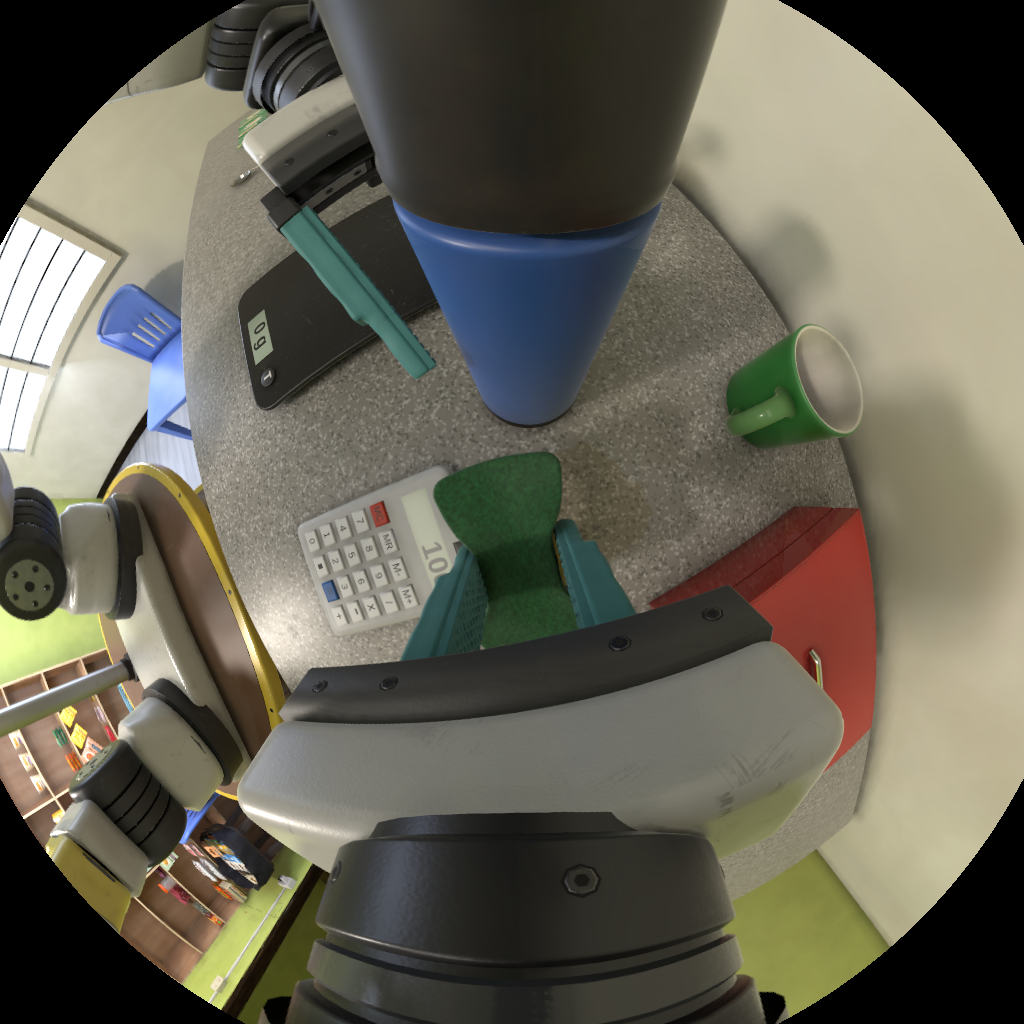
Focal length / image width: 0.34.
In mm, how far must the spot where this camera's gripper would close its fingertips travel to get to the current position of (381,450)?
149

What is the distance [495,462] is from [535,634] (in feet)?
0.29

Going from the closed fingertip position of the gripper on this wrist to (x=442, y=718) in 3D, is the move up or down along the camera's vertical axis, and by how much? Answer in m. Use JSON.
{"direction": "down", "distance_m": 0.018}

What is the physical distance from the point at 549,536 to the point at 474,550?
36 millimetres

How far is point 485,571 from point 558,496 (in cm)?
5.0

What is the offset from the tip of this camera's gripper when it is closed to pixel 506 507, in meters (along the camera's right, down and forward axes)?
(-0.007, -0.023, -0.021)

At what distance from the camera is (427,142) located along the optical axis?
0.03m

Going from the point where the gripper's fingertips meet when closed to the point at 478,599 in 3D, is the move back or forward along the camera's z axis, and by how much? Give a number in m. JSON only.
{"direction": "back", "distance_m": 0.038}

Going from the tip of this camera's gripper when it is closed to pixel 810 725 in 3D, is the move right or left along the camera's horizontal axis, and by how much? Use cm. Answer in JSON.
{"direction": "right", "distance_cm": 3.7}

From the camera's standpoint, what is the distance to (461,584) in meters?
0.14

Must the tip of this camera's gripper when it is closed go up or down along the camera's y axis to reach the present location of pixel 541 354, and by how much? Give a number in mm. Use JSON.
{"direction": "up", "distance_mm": 79}

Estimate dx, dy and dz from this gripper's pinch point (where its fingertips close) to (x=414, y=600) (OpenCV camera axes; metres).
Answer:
(-0.076, 0.044, 0.057)

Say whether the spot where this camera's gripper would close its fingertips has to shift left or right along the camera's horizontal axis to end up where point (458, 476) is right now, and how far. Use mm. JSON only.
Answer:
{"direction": "left", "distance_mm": 30}

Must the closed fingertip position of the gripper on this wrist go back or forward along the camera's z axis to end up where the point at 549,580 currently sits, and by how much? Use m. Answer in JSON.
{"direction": "back", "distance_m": 0.020}

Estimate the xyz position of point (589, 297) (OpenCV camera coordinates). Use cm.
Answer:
(2.2, -6.1, 8.4)

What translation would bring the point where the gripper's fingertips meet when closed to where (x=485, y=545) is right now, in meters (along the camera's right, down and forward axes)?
(-0.017, -0.005, -0.020)

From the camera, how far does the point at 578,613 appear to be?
10.0cm

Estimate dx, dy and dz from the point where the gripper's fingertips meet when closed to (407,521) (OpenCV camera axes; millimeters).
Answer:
(-80, -14, 58)

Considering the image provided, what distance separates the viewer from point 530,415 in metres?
0.21

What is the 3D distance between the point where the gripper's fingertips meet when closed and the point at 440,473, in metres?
0.09
